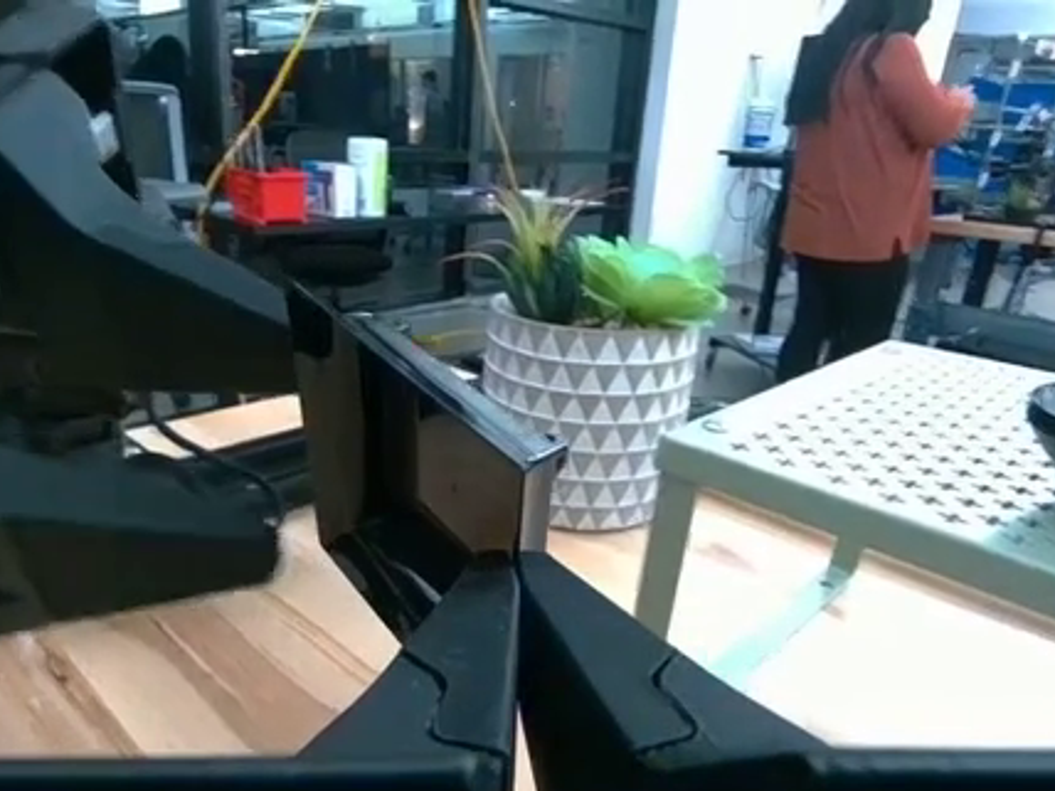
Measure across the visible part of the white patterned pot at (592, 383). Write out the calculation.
Physical size ~ 12.1 cm
Edge pixels: (560, 525), (595, 328)
Apparent size = sqrt((595 - 560)**2 + (525 - 328)**2) = 200 px
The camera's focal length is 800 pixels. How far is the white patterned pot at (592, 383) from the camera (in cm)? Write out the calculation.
Depth = focal length * physical size / apparent size = 800 * 12.1 / 200 = 48.4 cm
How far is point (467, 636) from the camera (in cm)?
7.7
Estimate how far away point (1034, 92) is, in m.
3.108
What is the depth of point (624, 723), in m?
0.062
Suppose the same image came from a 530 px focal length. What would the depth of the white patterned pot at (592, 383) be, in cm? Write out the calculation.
Depth = focal length * physical size / apparent size = 530 * 12.1 / 200 = 32.1 cm
